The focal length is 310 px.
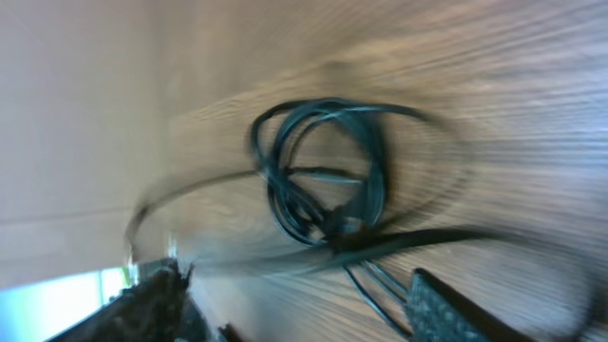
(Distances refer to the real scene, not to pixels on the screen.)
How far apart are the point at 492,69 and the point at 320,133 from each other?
13.9cm

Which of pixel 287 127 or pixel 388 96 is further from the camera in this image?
pixel 287 127

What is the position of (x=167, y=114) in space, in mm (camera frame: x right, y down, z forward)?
(-346, -142, 795)

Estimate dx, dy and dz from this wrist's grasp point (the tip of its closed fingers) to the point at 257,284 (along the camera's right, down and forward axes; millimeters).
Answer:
(-56, 115, 306)

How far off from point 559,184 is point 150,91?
0.871 m

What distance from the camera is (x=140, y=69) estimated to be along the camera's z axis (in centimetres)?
79.0

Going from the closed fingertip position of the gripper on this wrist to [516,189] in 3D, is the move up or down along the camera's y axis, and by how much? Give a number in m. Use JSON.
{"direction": "up", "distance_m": 0.025}

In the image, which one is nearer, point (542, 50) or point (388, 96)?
point (542, 50)

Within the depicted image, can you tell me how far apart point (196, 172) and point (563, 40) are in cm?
57.9

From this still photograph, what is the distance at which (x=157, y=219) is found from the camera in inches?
32.39

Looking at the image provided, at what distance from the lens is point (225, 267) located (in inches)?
19.74

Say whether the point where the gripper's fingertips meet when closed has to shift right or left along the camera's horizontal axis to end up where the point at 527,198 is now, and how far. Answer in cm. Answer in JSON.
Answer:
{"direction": "right", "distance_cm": 10.4}

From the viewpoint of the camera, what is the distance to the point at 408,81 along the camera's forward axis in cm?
19.0

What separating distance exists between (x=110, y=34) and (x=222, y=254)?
627mm

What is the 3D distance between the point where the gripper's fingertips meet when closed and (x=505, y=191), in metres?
0.116

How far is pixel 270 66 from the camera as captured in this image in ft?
1.087

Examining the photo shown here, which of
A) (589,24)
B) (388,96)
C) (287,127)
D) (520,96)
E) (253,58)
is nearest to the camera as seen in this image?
(589,24)

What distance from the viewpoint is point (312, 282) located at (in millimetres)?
295

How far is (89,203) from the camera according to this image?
2.429 ft

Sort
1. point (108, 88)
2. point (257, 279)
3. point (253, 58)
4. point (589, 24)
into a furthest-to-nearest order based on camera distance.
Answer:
point (108, 88) > point (257, 279) > point (253, 58) > point (589, 24)

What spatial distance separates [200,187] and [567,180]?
553mm

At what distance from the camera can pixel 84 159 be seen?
0.732 meters

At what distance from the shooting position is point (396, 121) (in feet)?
0.653

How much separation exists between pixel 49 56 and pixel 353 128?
0.792 meters

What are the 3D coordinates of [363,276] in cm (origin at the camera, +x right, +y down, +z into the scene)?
(4.7, 8.2, 23.5)

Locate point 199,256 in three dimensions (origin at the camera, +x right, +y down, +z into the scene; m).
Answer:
(-0.211, 0.179, 0.634)

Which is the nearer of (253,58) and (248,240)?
(253,58)
